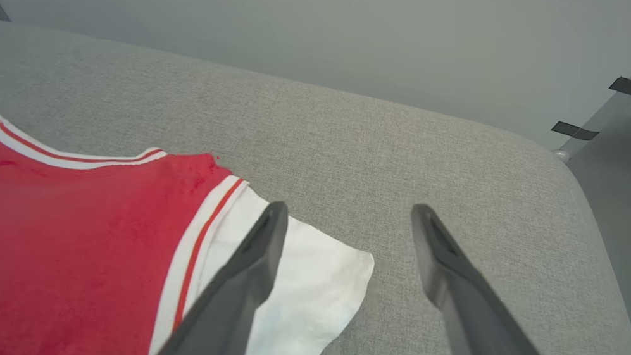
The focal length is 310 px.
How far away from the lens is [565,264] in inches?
9.66

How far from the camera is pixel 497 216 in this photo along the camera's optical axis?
10.42 inches

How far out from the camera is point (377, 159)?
288mm

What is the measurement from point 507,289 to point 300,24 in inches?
17.56

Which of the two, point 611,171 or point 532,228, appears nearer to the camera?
point 532,228

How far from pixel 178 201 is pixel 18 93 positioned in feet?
0.690

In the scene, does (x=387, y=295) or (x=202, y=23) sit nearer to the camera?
(x=387, y=295)

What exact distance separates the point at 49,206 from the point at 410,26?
443 millimetres

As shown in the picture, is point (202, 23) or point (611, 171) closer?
point (202, 23)

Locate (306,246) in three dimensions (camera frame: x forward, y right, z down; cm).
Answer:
(22.3, -0.6, 5.0)

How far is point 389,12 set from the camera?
0.424m

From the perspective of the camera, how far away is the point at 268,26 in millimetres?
506

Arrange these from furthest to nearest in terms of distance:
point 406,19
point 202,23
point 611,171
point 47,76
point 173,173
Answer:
point 611,171 > point 202,23 > point 406,19 > point 47,76 > point 173,173

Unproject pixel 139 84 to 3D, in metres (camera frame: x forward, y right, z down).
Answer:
(0.320, -0.174, -0.092)

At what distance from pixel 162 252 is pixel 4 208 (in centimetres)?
11.1

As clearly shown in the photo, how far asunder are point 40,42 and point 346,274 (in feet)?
1.363

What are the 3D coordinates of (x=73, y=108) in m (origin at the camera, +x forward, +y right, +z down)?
(0.288, -0.215, -0.062)

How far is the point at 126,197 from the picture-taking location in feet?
0.730

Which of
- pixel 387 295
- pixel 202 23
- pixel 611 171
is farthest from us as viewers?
pixel 611 171

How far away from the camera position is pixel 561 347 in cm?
20.4

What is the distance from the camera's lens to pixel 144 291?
190 mm

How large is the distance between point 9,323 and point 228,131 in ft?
0.626

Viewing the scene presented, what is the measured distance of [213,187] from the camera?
0.778 ft
